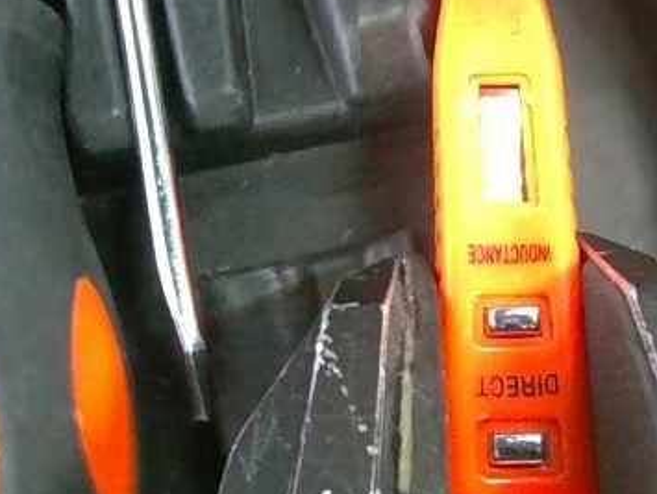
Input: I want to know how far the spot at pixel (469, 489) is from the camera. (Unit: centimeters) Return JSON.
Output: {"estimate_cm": 8.0}
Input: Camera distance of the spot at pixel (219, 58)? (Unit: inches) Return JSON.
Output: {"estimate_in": 4.3}
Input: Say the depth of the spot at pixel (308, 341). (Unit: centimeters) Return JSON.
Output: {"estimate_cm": 7.6}
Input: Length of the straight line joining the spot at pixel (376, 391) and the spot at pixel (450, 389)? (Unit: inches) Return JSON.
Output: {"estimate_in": 0.8}
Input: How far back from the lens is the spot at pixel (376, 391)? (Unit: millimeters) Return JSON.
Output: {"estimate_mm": 66}
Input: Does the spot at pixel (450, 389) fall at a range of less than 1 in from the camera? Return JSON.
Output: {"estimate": false}
